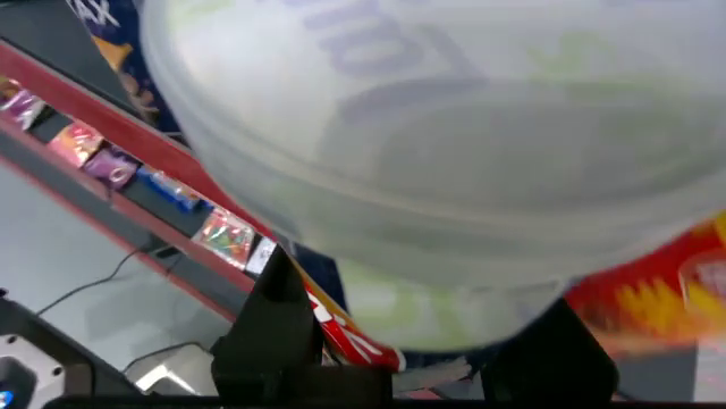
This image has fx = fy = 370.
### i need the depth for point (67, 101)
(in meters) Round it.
0.40 metres

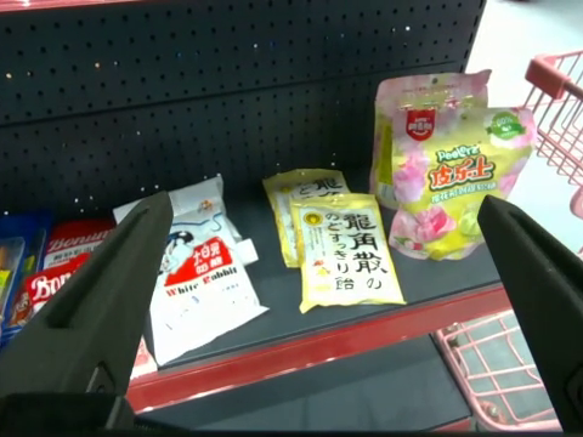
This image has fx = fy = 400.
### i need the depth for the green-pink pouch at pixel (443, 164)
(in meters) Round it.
0.47 metres

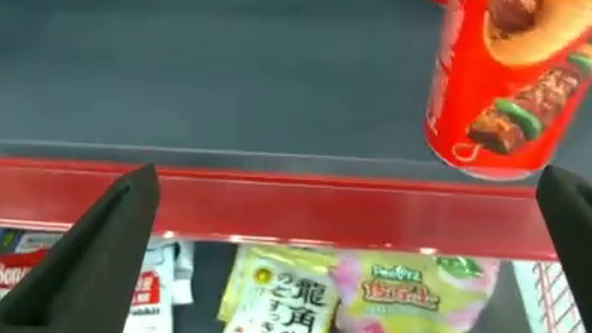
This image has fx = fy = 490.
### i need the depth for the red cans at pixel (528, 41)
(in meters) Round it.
0.18 metres

